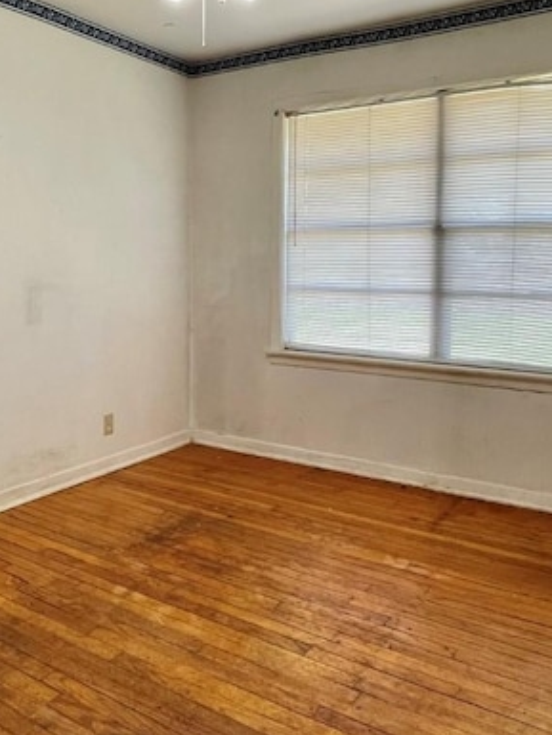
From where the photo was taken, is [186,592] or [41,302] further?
[41,302]

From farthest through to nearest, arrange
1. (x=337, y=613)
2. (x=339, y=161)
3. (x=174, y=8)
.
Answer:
(x=339, y=161) > (x=174, y=8) > (x=337, y=613)

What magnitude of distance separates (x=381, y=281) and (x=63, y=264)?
1.88 m

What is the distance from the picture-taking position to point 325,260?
4.03 metres

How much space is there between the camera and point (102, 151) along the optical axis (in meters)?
3.68

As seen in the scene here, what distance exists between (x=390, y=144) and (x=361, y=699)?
2864mm

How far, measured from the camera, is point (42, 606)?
252 cm

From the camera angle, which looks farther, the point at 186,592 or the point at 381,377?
the point at 381,377

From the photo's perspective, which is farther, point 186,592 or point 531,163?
point 531,163

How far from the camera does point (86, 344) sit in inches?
149

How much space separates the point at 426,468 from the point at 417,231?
1371 millimetres

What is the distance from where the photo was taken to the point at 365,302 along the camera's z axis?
3948 millimetres

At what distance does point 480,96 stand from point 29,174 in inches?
97.9

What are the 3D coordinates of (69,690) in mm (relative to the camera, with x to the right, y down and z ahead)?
(-648, 972, 2067)

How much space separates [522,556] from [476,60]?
2.52 metres

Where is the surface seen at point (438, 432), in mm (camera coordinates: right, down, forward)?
(908, 330, 3795)

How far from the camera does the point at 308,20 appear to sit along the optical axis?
3493 mm

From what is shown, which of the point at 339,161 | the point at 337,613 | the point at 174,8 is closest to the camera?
the point at 337,613

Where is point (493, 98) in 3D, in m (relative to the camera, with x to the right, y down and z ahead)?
(1.16, -1.47, 3.37)

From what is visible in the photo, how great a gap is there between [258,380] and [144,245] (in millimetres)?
1191

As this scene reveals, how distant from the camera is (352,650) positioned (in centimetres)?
233

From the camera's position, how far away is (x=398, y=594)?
269 centimetres

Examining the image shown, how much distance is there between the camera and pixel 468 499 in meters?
3.70
